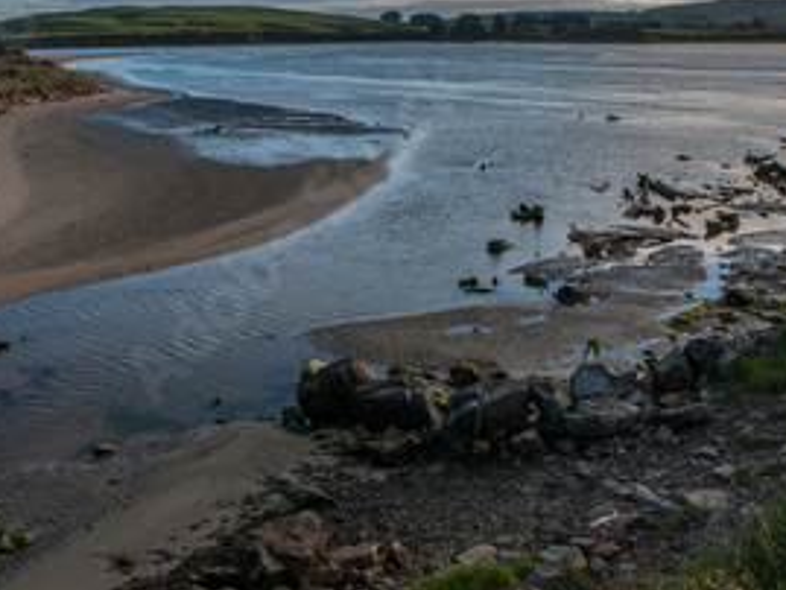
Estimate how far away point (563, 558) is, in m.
6.83
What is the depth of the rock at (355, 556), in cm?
716.0
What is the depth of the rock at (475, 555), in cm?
708.6
